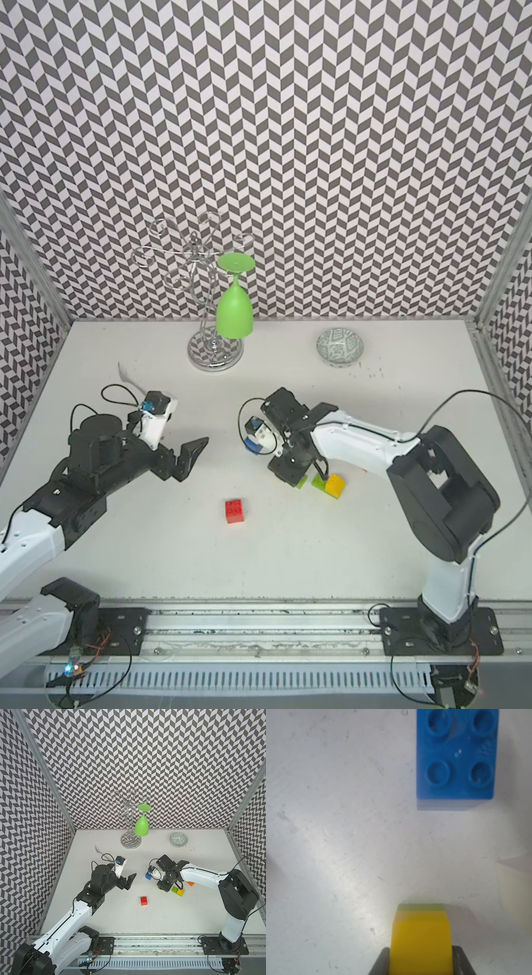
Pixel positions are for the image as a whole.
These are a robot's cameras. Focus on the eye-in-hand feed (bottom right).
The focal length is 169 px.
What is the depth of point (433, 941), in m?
0.084
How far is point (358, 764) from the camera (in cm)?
9.6
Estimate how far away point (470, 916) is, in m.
0.113
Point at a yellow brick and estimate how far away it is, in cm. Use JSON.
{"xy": [420, 934], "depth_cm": 8.5}
